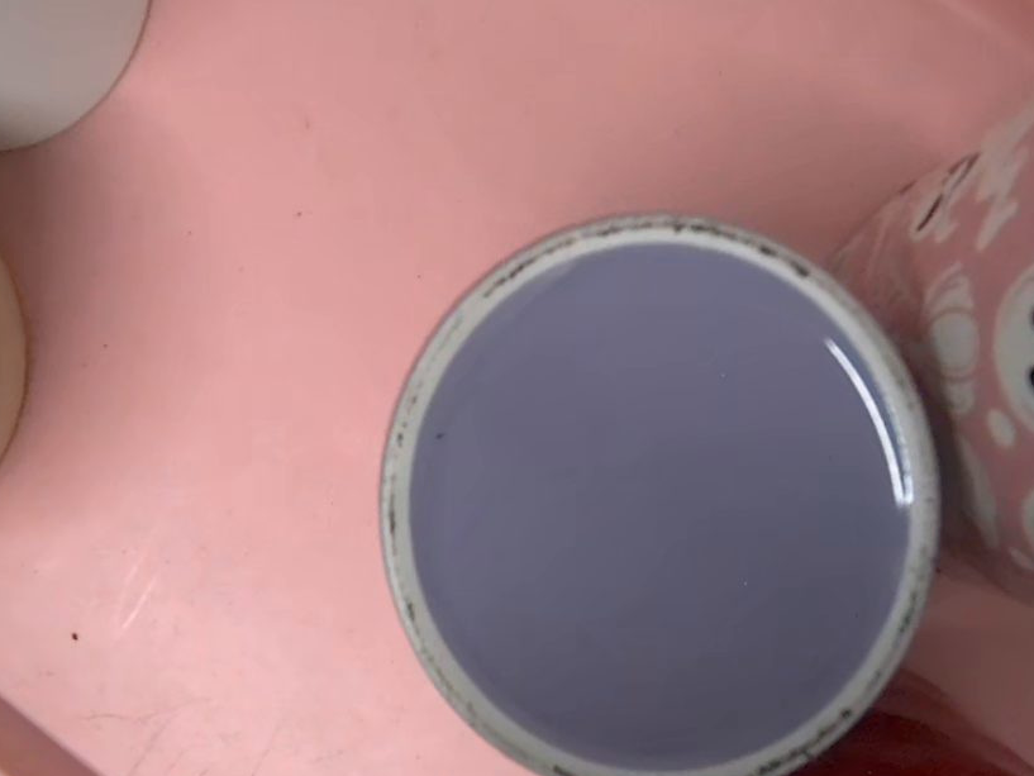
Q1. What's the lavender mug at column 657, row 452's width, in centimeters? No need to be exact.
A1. Approx. 7 cm

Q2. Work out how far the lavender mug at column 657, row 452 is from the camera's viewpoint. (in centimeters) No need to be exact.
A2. Approx. 11 cm

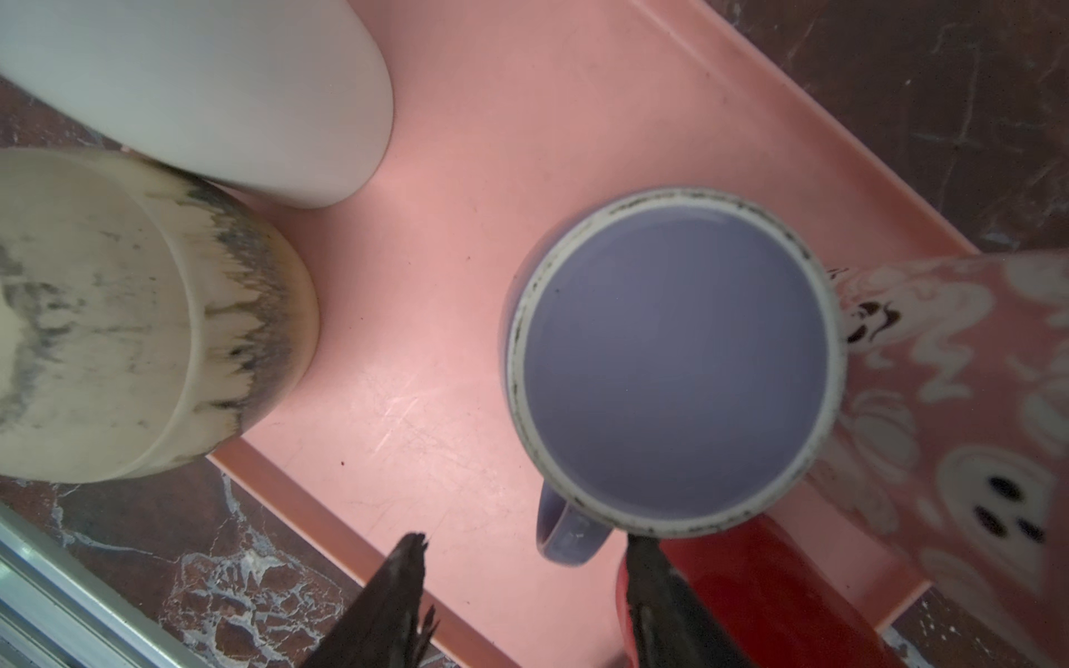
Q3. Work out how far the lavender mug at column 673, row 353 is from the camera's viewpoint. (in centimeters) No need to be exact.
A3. Approx. 8 cm

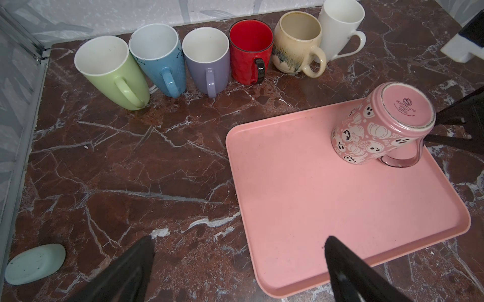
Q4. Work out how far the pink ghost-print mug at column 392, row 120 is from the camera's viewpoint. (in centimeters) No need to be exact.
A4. Approx. 22 cm

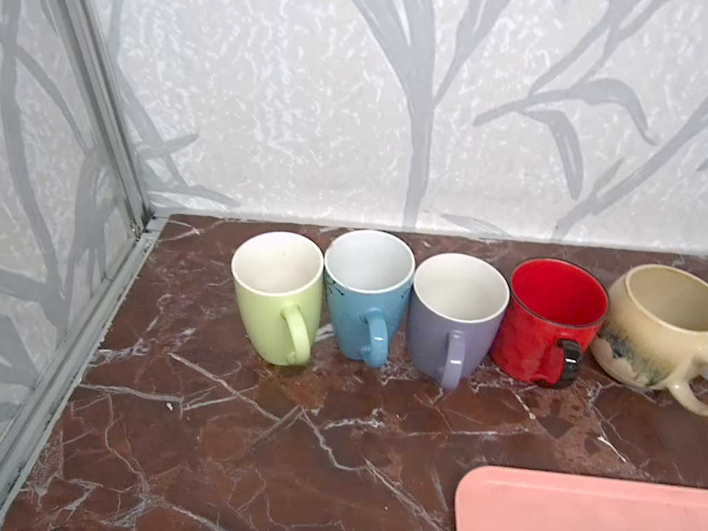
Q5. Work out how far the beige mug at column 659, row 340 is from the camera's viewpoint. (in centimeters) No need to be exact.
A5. Approx. 39 cm

